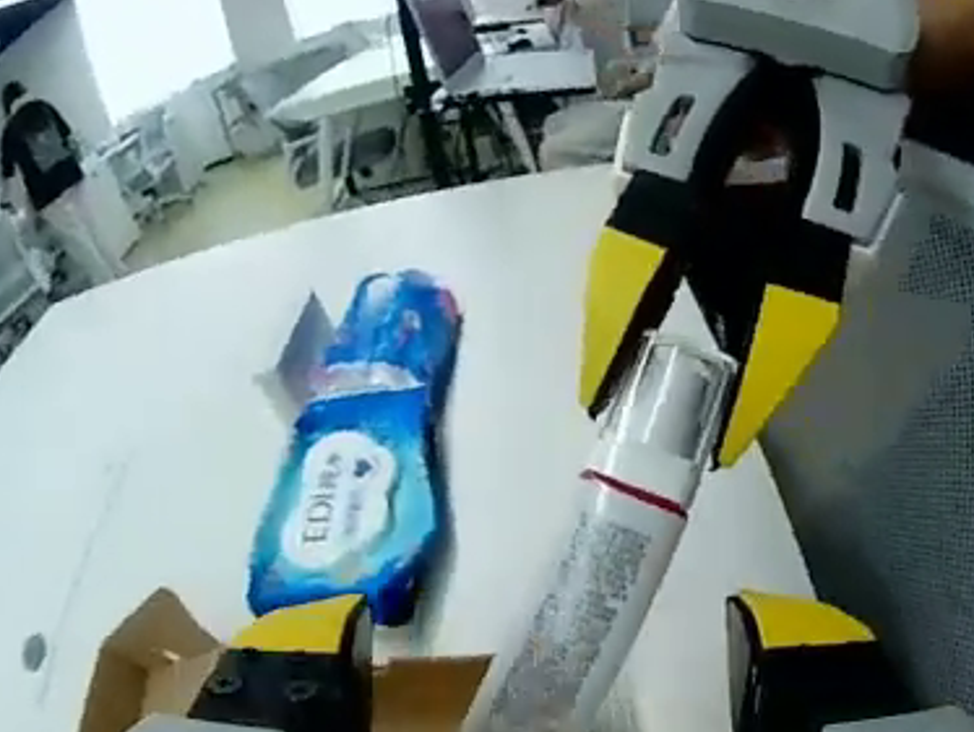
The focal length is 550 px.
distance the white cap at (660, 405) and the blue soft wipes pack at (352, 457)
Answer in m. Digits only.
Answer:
0.281
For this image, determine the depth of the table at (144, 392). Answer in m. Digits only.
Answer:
0.498
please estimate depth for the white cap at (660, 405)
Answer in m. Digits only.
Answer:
0.128
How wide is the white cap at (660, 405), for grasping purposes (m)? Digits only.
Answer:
0.024
